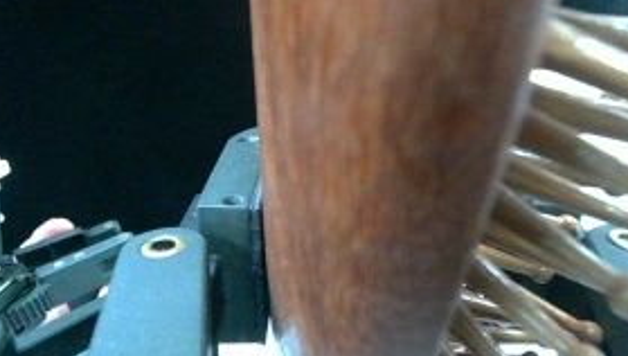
Report the depth value at pixel column 28, row 95. [inches] Roughly is fine.
Around 43 inches.
From where this photo was taken, how far away is pixel column 64, row 127? [inches] Roughly is fine.
Around 45 inches.
What's the camera's distance to pixel column 160, row 134? [inches] Roughly is fine.
Around 49 inches.
Quick one: depth of pixel column 232, row 271? [inches] Roughly is fine.
Around 3 inches.
How far away from the viewer does pixel column 237, row 98 sit? [inches] Roughly is fine.
Around 50 inches.
Looking at this photo, what's the depth of pixel column 16, row 14? [inches] Roughly is fine.
Around 40 inches.
